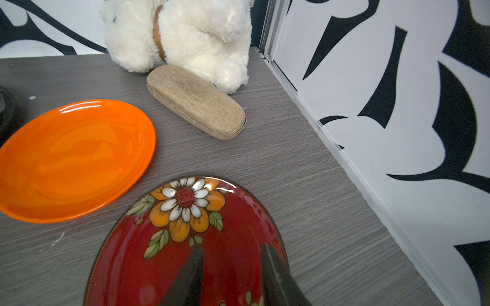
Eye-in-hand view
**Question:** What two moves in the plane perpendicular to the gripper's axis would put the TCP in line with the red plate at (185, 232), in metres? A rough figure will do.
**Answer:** left 0.05 m; down 0.05 m

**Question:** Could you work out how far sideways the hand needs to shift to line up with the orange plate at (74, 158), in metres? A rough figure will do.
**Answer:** left 0.19 m

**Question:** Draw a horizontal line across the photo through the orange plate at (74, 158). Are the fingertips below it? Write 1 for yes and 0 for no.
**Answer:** 1

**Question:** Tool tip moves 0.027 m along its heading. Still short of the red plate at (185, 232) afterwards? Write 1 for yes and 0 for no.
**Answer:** 1

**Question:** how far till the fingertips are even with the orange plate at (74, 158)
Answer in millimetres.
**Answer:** 108 mm

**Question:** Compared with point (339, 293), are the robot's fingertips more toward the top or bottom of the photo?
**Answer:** top

